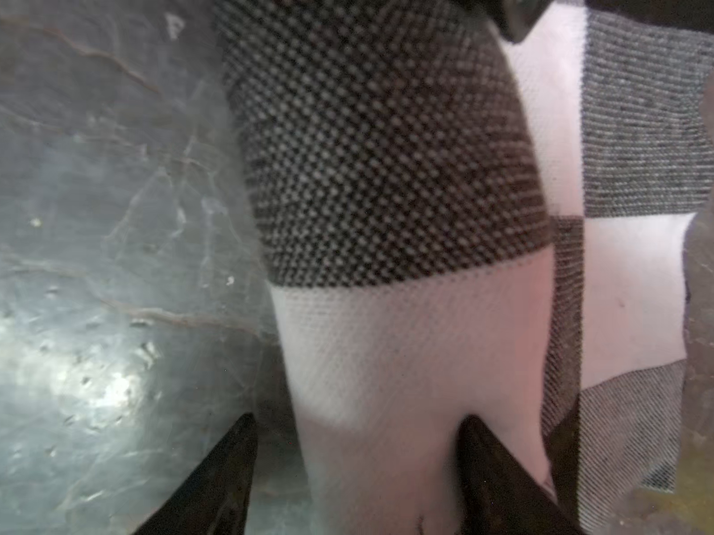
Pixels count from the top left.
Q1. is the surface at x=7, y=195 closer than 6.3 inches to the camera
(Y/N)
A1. Y.

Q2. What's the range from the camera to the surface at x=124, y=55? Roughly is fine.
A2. 3 inches.

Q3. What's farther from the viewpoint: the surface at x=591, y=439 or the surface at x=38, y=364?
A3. The surface at x=591, y=439.

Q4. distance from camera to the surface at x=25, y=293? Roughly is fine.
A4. 3 inches.

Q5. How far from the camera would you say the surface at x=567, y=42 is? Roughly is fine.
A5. 4 inches.

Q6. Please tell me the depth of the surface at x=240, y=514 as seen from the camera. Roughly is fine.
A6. 3 inches.

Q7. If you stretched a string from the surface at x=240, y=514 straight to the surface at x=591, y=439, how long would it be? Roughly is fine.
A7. 7 inches.

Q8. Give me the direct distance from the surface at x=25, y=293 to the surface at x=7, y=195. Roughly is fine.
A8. 1 inch.

